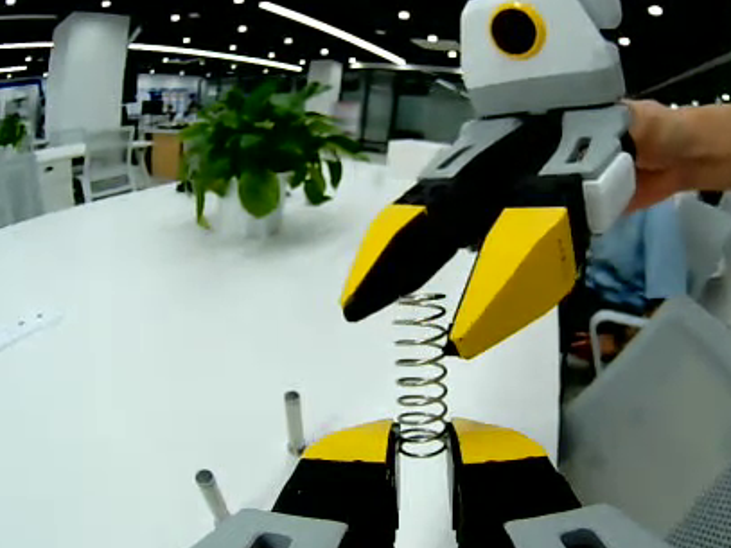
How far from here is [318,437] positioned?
29.4cm

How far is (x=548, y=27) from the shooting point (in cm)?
12.6

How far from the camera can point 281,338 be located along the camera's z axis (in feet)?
1.392

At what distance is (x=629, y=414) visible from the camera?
232mm

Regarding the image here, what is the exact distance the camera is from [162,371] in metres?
0.342

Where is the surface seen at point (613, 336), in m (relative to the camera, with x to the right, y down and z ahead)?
(0.688, 0.192, 0.894)

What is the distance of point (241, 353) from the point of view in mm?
392

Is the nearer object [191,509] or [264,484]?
[191,509]

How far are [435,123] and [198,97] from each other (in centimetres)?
410.7

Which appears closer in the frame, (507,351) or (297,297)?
(507,351)

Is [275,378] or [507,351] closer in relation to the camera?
[275,378]

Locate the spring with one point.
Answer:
(424, 372)

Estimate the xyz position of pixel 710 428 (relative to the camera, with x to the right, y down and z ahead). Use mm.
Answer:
(214, 108, 152)

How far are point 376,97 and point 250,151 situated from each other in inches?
206.86

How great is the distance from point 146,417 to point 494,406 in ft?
1.058

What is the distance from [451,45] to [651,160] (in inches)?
237.48

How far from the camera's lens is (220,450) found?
26.7 centimetres

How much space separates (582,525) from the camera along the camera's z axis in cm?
4.8
